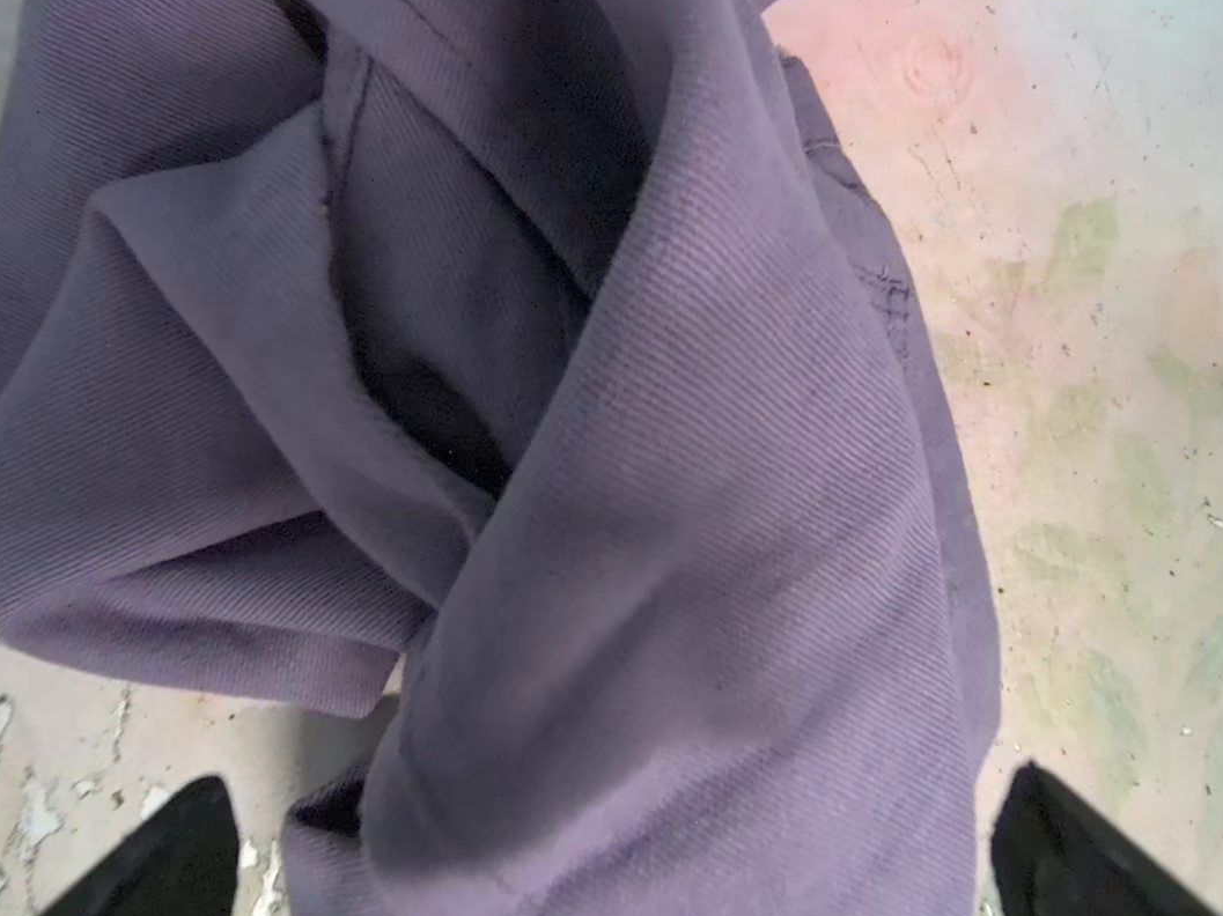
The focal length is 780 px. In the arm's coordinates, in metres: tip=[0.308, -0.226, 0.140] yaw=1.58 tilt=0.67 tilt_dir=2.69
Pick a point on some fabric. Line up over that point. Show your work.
Fabric: pixel (437, 342)
Going straight down, the gripper lands at: (447, 602)
Error right in the image: about -0.016 m
Error up in the image: about 0.057 m
Image right, in the arm's axes = (cos(yaw), sin(yaw)) = (cos(1.58), sin(1.58)) = (-0.009, 1.000)
Image up, in the arm's axes = (-sin(yaw), cos(yaw)) = (-1.000, -0.009)
Move = error right * image right + error up * image up = -0.016 * (-0.009, 1.000) + 0.057 * (-1.000, -0.009) = (-0.057, -0.017) m
Goal = tip + move = (0.308, -0.226) + (-0.057, -0.017) = (0.251, -0.243) m
Distance to move = sqrt((-0.057)^2 + (-0.017)^2) = 0.059 m
Lined up before the move (within 0.02 m)? 0.059 >= 0.02, so no
